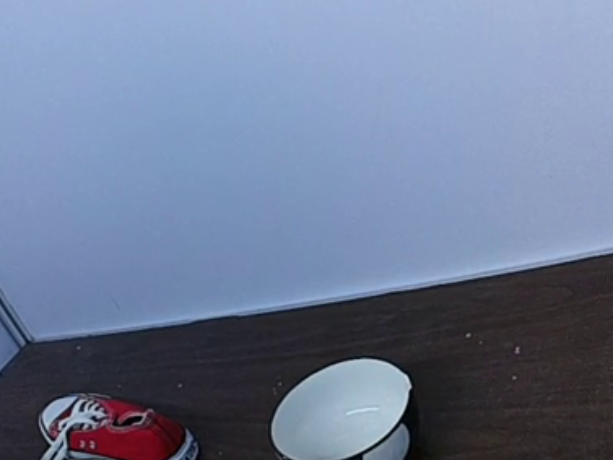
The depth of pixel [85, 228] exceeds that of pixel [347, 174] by 17.9 centimeters.
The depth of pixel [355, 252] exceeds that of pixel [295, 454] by 26.4 centimeters.
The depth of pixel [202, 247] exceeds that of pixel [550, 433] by 36.3 centimeters.
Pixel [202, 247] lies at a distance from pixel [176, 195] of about 7.9 centimeters.
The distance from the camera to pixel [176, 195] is 70.1 centimeters.
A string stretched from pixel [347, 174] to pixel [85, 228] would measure 42.3 centimeters.
